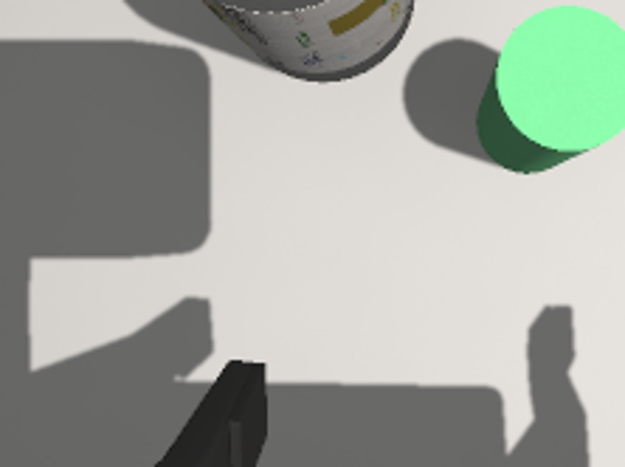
Which is the far one, the surface at (60, 88) or the cylinder @ (558, 88)? -> the surface at (60, 88)
What's the depth to the surface at (237, 158) in centimeters? -> about 23.3 cm
I'd like the distance from the camera to the surface at (305, 23). Report lengths in centimeters. -> about 16.4 cm
Please determine how far apart the surface at (344, 398) and the cylinder @ (558, 88) are. Report lengths in centimeters. -> about 10.9 cm
Length of the straight line joining the surface at (60, 88) and the surface at (477, 254) in centimeters? -> about 11.6 cm
